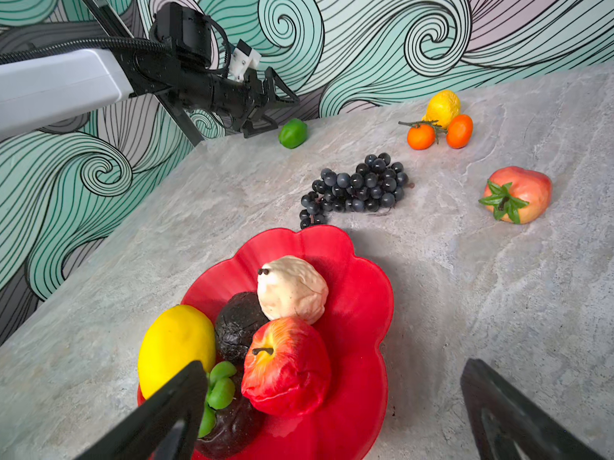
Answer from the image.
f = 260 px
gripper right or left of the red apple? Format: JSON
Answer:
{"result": "right"}
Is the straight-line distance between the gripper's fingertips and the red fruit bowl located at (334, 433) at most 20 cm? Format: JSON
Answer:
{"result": true}
